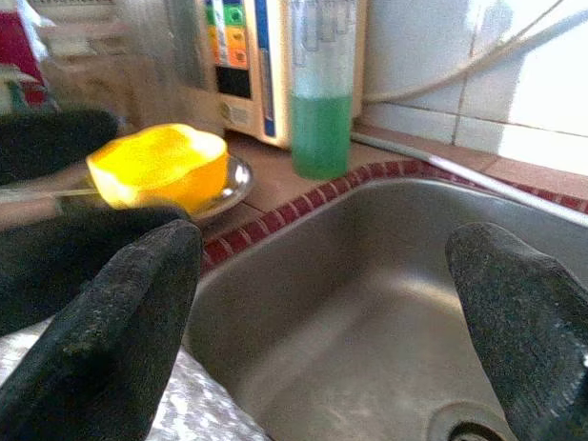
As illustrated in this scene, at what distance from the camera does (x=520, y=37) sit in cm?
37.5

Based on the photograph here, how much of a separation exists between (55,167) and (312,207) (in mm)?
235

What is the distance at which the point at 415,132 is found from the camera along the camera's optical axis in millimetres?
488

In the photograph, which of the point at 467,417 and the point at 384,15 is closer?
the point at 467,417

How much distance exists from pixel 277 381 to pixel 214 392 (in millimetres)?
215

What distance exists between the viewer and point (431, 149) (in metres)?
0.449

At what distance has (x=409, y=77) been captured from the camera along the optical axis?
46.7 centimetres

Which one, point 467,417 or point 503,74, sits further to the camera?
point 503,74

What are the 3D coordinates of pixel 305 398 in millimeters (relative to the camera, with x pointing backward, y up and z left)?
(-350, -163, -10)

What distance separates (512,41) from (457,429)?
367 millimetres

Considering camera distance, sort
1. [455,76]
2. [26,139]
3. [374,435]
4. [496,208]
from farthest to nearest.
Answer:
[455,76] → [496,208] → [374,435] → [26,139]

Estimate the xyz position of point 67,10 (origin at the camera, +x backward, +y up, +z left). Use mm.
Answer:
(-393, 219, 235)

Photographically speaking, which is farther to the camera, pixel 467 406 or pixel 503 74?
pixel 503 74

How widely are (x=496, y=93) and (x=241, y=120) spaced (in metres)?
0.280

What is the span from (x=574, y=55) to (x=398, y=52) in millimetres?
179

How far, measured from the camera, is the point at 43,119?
146mm

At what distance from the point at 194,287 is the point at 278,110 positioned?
1.061 feet

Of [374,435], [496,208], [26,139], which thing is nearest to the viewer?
[26,139]

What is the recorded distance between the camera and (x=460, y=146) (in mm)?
456

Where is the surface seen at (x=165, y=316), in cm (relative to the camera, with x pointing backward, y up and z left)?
(-7.5, -1.9, 2.5)

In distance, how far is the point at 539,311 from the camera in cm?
6.6

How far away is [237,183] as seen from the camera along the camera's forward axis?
1.037 feet

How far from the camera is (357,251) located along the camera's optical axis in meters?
0.430
